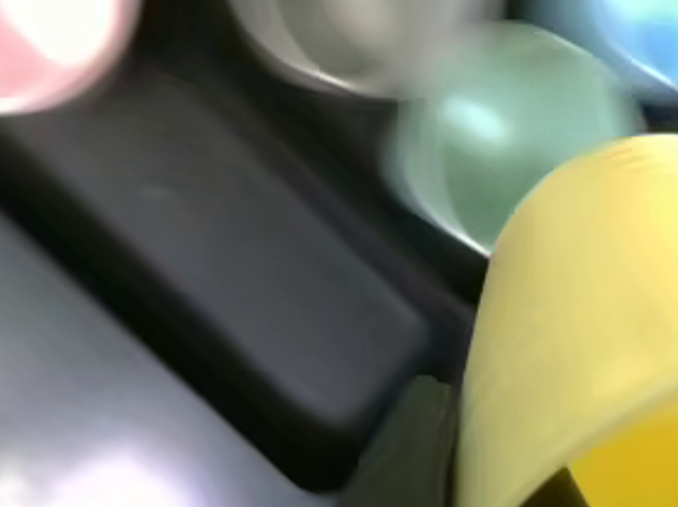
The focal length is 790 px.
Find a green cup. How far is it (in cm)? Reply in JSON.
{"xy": [525, 103], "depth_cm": 27.7}
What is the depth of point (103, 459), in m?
0.29
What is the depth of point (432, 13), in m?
0.27
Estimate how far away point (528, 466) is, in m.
0.07
